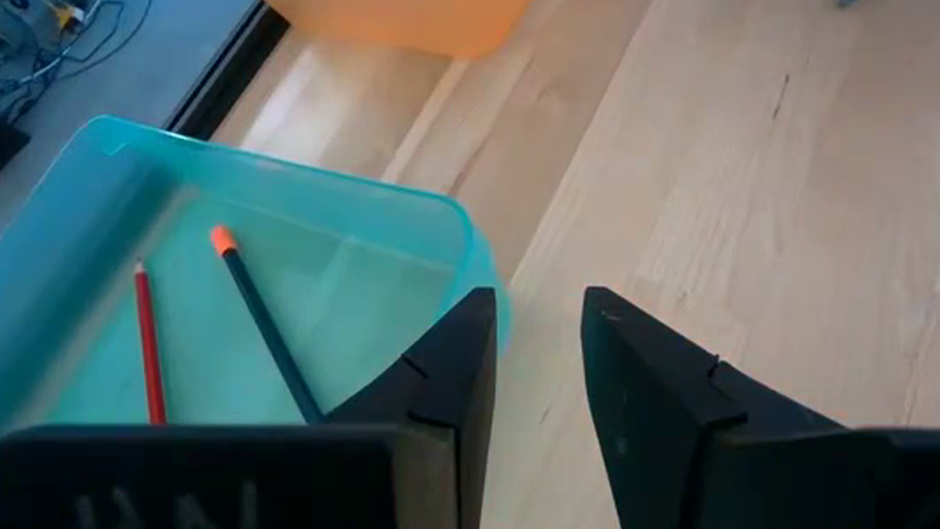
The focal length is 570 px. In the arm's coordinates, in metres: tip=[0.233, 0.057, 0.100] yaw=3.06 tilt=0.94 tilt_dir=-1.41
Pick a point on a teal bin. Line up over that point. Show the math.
Teal bin: pixel (362, 248)
Spot straight below the gripper: (617, 440)
Offset right in the image ≈ -0.113 m
Offset up in the image ≈ 0.098 m
Image right, in the arm's axes = (cos(yaw), sin(yaw)) = (cos(3.06), sin(3.06)) = (-0.997, 0.082)
Image up, in the arm's axes = (-sin(yaw), cos(yaw)) = (-0.082, -0.997)
Move = offset right × image right + offset up × image up = -0.113 × (-0.997, 0.082) + 0.098 × (-0.082, -0.997) = (0.105, -0.107) m
New position = tip + move = (0.233, 0.057) + (0.105, -0.107) = (0.338, -0.050) m
Distance to move = √(0.105² + (-0.107)²) = 0.150 m
Lined up to begin with (within 0.02 m)? 0.150 ≥ 0.02, so no
